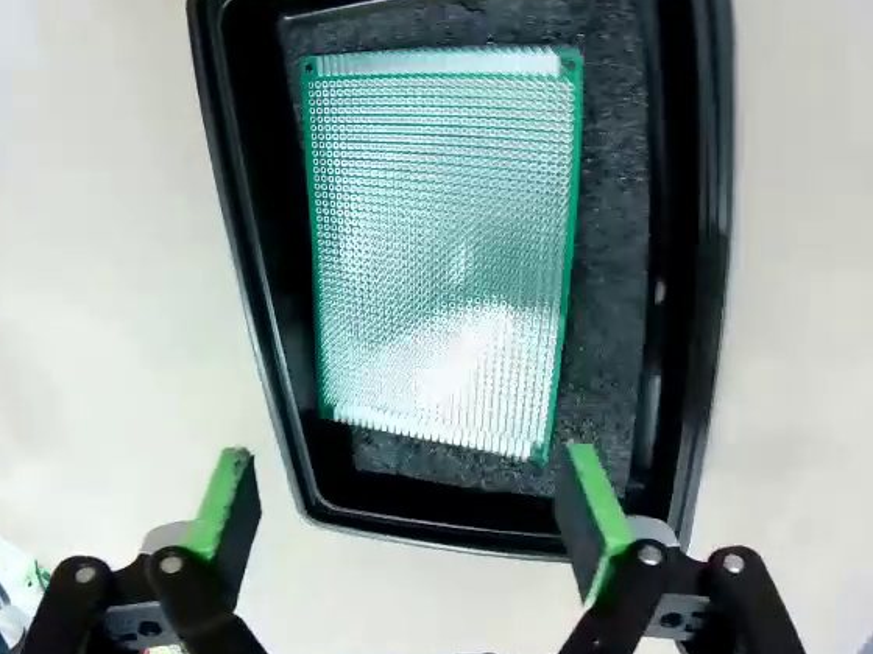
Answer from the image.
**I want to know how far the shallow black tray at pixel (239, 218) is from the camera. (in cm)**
16.2

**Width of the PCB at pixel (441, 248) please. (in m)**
0.079

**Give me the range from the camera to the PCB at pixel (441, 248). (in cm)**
16.1

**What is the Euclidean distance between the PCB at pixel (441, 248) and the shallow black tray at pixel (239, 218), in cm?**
6.1

